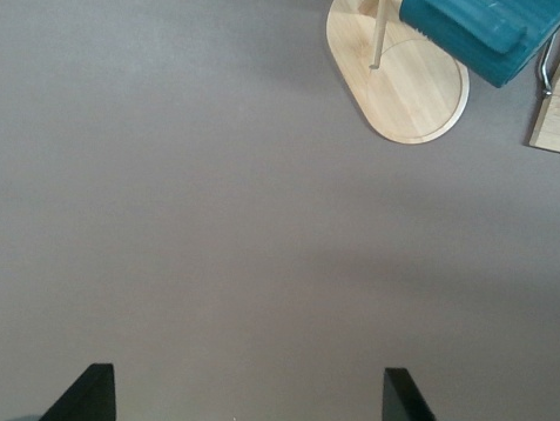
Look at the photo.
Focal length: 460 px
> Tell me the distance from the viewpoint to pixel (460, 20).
0.31 meters
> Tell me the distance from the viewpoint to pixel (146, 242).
0.64 meters
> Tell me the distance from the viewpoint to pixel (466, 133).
0.60 meters
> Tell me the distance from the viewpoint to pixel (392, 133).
0.59 meters
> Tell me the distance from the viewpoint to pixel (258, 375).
0.68 meters
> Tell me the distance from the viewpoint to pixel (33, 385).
0.69 meters
